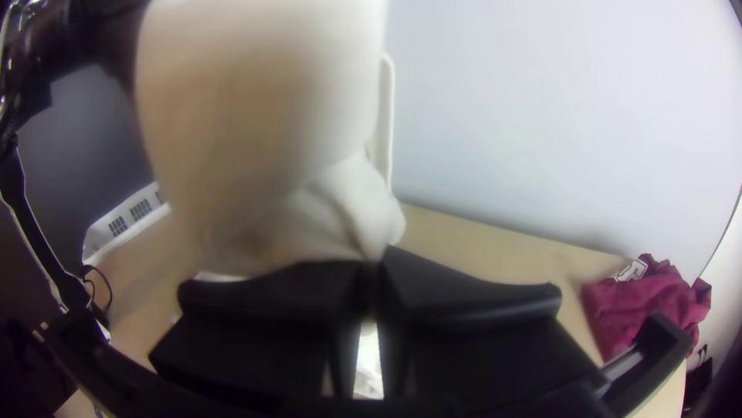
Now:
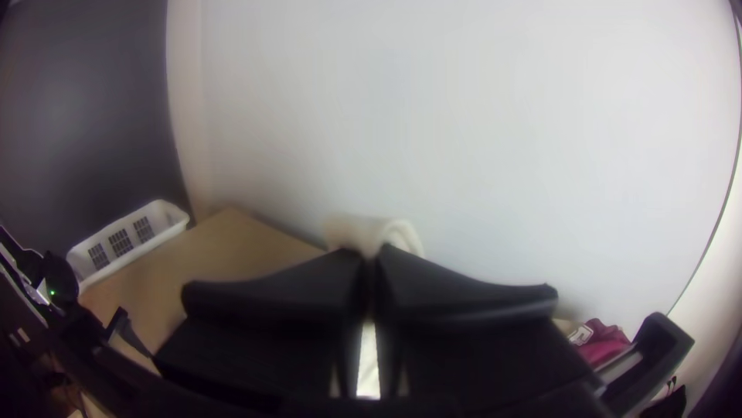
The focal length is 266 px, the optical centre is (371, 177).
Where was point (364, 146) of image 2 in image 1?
[395, 76]
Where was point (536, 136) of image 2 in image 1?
[570, 53]
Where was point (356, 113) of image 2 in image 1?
[385, 43]
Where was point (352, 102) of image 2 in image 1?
[380, 32]
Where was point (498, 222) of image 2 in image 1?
[541, 147]
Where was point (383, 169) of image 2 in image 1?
[417, 97]
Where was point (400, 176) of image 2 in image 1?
[436, 102]
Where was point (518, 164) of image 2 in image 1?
[556, 82]
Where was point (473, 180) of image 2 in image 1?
[512, 101]
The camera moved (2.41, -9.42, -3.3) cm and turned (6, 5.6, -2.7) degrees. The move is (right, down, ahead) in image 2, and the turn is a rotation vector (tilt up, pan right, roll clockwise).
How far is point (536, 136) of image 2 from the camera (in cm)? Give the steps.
Match in image 1: (570, 53)
Lens distortion: too large to triangulate
Depth by eye: about 43.2 cm
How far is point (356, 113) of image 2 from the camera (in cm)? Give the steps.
Match in image 1: (385, 43)
Lens distortion: too large to triangulate
Depth by eye: about 60.6 cm
